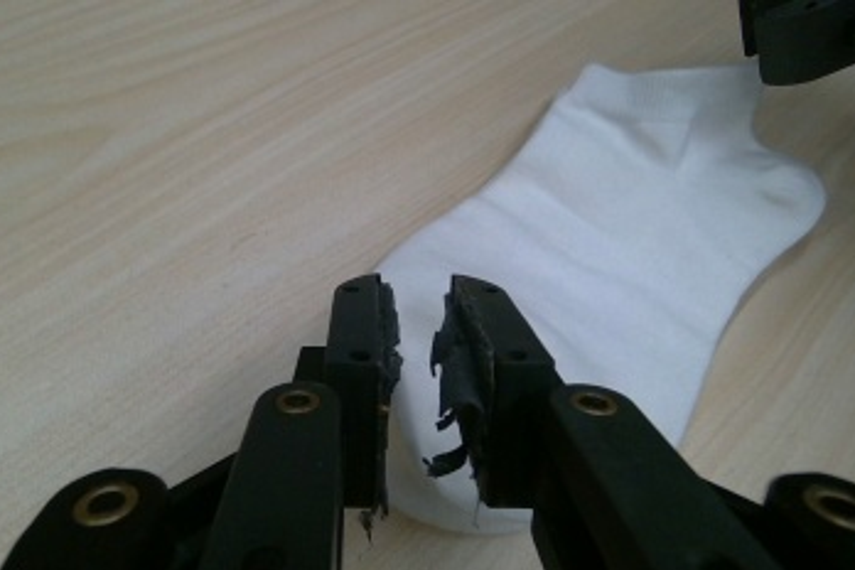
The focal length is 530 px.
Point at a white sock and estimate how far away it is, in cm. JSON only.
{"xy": [625, 227], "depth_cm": 17.2}
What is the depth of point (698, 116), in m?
0.192
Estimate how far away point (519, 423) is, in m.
0.071
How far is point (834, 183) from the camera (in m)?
0.209
